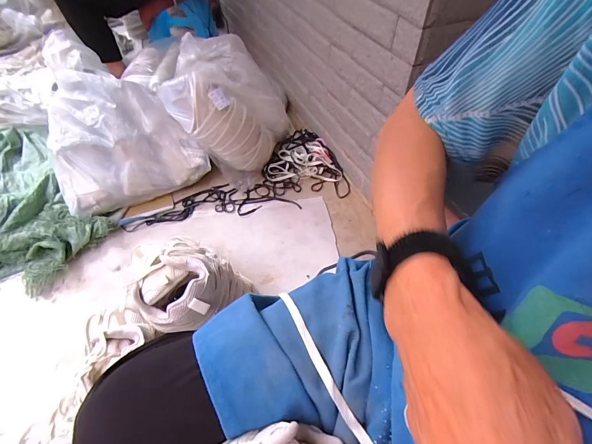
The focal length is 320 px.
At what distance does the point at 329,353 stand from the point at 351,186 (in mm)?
762

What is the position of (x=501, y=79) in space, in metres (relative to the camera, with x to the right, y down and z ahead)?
(0.138, -0.095, 0.214)

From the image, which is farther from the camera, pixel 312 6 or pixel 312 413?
pixel 312 6

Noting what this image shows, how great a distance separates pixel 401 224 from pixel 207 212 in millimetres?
819

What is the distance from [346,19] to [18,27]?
6.754 feet

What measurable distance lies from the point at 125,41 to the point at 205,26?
1.560ft

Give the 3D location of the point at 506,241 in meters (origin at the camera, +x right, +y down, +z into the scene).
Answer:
(0.135, 0.012, 0.206)

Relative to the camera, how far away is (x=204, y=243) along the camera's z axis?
0.888 m

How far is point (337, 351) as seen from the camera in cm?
28.5

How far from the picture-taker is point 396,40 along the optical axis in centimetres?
62.4

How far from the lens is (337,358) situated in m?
0.282

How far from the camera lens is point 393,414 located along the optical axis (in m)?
0.260

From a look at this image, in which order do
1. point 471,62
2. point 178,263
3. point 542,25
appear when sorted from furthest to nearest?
1. point 178,263
2. point 471,62
3. point 542,25

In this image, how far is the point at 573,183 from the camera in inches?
6.60

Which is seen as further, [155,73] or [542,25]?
[155,73]

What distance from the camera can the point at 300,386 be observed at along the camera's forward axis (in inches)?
10.58

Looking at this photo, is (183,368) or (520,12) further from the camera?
(183,368)

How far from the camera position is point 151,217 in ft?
3.147

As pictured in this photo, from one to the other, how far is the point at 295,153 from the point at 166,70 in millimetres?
591

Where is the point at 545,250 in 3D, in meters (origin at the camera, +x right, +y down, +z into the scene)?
(0.142, 0.016, 0.182)

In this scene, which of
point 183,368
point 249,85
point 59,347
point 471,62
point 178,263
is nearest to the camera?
point 471,62

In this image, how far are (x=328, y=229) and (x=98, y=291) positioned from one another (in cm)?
61.3

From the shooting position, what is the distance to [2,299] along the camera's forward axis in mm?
816
